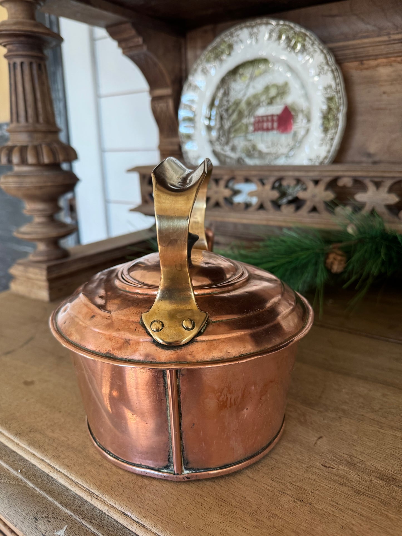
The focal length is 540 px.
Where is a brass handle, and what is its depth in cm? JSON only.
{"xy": [174, 252], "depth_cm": 37.0}
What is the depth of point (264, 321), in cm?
39.4
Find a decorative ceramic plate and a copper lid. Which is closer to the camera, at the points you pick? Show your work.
Decorative ceramic plate: pixel (263, 99), depth ≈ 85.8 cm
Copper lid: pixel (182, 302), depth ≈ 38.0 cm
Depths: 38.0 < 85.8
Answer: copper lid
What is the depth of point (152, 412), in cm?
39.2
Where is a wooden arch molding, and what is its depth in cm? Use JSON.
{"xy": [157, 75], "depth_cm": 91.6}
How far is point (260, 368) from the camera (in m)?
0.393
